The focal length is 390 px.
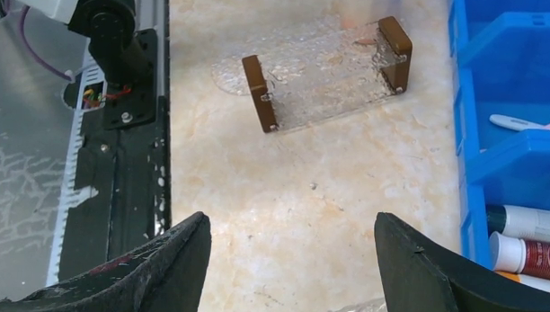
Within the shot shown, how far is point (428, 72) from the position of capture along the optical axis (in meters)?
0.502

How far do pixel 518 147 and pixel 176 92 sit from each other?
0.435 m

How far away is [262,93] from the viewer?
437mm

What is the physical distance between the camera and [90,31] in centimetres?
48.2

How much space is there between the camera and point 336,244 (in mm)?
394

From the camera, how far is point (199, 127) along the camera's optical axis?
0.519 m

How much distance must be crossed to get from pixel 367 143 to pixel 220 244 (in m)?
0.203

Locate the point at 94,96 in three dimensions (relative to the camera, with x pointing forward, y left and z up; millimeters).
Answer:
(580, 258, 85)

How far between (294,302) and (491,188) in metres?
0.212

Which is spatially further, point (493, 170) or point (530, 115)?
point (530, 115)

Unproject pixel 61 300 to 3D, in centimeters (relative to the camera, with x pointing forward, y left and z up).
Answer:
(7.0, 3.7, -2.6)

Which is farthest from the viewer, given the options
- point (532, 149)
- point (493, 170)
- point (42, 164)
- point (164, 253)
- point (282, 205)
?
point (42, 164)

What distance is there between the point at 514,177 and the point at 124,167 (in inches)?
16.95

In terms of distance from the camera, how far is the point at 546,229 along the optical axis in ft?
1.087

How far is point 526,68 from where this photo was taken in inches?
15.83

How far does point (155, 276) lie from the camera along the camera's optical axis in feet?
0.309

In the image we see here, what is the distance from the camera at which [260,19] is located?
0.627 meters

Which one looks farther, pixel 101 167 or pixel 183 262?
pixel 101 167

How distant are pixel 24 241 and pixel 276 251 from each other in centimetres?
28.9

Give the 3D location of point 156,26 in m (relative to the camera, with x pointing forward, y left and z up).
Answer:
(0.659, 0.193, 0.212)

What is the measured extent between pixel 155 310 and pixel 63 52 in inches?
26.65

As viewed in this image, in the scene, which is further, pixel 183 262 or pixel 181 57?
pixel 181 57

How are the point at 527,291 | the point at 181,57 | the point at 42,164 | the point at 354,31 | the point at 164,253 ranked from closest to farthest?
the point at 527,291, the point at 164,253, the point at 354,31, the point at 42,164, the point at 181,57
